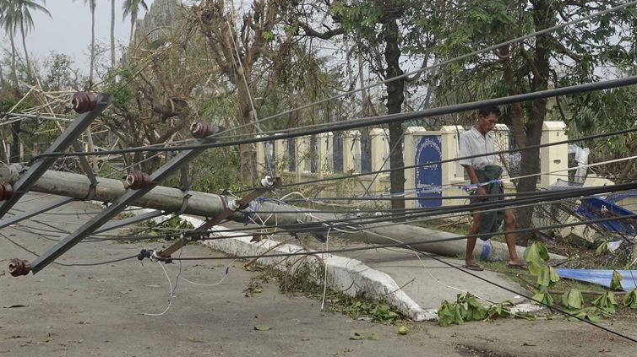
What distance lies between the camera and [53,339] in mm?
6918

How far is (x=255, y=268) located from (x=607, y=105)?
491cm

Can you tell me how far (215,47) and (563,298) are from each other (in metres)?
9.04

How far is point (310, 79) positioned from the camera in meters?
14.9

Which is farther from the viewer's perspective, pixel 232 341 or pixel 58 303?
pixel 58 303

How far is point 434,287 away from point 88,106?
13.8ft

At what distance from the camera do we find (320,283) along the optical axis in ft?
29.1

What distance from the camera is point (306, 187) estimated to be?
14323 millimetres

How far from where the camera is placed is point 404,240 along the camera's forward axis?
9427 mm

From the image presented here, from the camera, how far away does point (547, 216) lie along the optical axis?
11.7 m

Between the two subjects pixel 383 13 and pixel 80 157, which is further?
pixel 383 13

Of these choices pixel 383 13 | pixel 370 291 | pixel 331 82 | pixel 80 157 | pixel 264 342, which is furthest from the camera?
pixel 331 82

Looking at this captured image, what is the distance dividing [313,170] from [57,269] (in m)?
8.18

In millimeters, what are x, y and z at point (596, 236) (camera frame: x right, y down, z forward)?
(3733, 782, 11117)

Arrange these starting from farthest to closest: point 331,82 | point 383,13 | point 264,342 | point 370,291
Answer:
1. point 331,82
2. point 383,13
3. point 370,291
4. point 264,342

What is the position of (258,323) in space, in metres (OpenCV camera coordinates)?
(-0.54, 1.31, 7.50)

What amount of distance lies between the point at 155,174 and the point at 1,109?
937 inches

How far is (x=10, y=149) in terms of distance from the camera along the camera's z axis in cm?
3024

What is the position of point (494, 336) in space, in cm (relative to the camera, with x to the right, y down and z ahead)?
(143, 128, 675)

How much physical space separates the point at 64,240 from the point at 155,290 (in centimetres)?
335

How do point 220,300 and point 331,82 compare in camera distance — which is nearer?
point 220,300

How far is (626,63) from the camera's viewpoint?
10.3 m

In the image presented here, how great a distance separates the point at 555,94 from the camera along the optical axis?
3.07 meters
